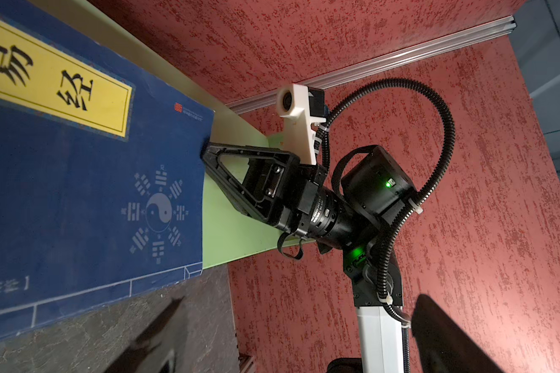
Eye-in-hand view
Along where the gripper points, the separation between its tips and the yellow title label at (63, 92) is 3 inches.
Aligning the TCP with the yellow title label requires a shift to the left.
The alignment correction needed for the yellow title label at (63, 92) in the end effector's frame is 5 inches left and 2 inches up.
